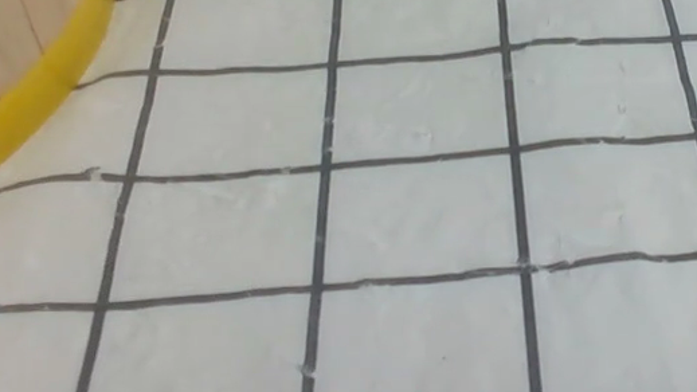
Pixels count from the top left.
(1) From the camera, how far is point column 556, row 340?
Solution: Around 26.4 cm.
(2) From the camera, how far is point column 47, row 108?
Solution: Around 34.1 cm.
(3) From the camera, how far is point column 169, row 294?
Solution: Around 29.1 cm.
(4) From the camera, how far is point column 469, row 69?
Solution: Around 33.3 cm.
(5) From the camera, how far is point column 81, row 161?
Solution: Around 32.7 cm.
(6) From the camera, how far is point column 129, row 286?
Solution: Around 29.5 cm.
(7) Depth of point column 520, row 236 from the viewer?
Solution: Around 28.6 cm.
